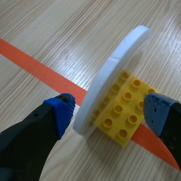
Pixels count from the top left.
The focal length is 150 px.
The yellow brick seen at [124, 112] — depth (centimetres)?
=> 13.7 centimetres
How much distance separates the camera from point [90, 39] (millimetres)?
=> 210 millimetres
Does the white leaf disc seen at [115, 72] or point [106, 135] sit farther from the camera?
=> Point [106, 135]
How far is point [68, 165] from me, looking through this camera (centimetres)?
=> 14.5 centimetres
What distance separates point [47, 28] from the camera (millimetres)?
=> 230 millimetres
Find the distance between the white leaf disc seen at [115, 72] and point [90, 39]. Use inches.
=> 5.9 inches
